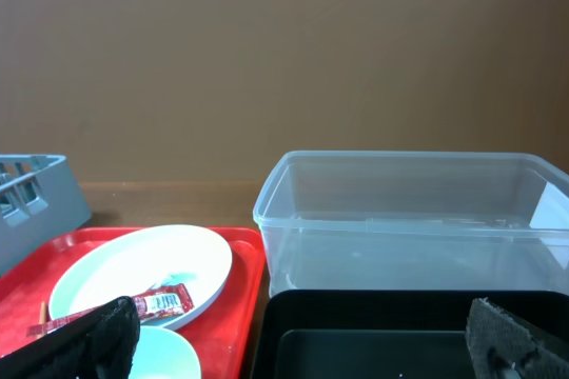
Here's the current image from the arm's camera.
Operator: Hit the round pale plate at (156,252) sideways toward the farthest side edge of the frame. Which way is that, right or left?
Robot: right
Operator: To look directly at the red sauce packet at (165,301), should a person facing the camera head-on turn right or left?
Robot: right
Operator: If this photo were cut into a left photo and a right photo, which one, left or right, would the red sauce packet at (165,301) mostly be missing from?
Robot: right
